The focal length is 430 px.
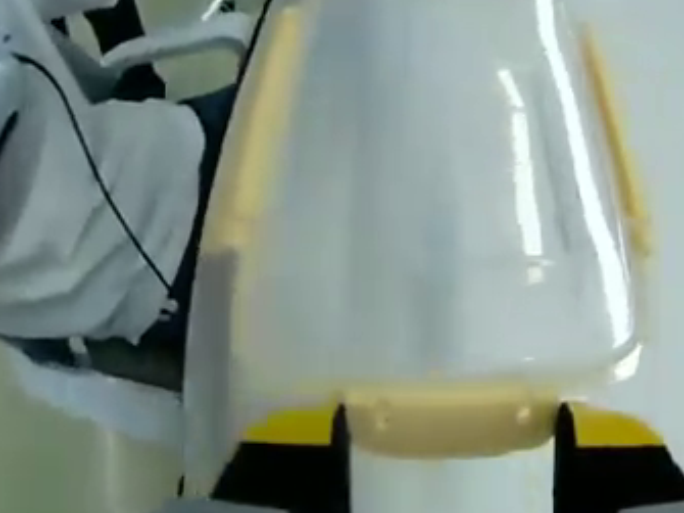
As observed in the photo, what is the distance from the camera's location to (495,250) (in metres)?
0.206

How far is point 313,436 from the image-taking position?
9.4 cm

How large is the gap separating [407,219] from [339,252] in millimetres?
37

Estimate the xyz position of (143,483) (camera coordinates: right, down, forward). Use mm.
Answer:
(-524, 553, 879)

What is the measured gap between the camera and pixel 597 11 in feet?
1.137

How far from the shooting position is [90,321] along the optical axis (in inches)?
18.12

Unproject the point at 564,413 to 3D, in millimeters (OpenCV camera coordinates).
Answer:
(55, 43, 96)

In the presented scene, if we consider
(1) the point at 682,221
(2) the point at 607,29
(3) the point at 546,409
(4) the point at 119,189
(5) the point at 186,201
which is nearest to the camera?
(3) the point at 546,409

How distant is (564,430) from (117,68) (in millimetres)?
786

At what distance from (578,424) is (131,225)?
19.71 inches

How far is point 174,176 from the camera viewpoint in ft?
1.700

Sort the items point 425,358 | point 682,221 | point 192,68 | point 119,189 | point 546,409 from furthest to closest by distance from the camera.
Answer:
point 192,68
point 119,189
point 682,221
point 425,358
point 546,409

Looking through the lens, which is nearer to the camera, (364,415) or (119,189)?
(364,415)

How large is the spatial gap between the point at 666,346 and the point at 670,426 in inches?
2.23

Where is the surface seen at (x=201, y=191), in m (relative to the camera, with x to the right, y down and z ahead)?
(-0.188, -0.080, 0.541)

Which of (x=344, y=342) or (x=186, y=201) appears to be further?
(x=186, y=201)

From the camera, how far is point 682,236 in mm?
250

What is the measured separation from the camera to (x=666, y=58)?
1.046ft

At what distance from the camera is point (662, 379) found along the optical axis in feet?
0.709

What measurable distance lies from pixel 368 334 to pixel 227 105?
503 mm

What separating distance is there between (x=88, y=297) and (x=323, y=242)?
1.242 feet

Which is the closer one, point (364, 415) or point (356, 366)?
point (364, 415)

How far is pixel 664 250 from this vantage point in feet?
0.810
